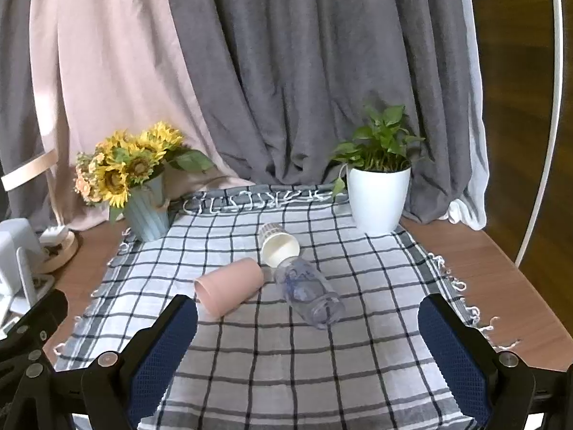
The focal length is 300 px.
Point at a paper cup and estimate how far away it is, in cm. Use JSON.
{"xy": [277, 244], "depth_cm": 54.3}
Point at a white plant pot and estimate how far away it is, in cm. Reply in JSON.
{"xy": [376, 194], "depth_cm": 58.0}
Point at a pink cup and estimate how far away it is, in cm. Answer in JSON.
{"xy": [221, 289], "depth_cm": 43.0}
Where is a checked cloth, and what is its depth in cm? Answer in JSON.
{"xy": [267, 391], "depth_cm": 33.2}
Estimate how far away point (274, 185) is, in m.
0.778
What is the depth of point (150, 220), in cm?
63.0
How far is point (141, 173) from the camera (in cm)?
52.0
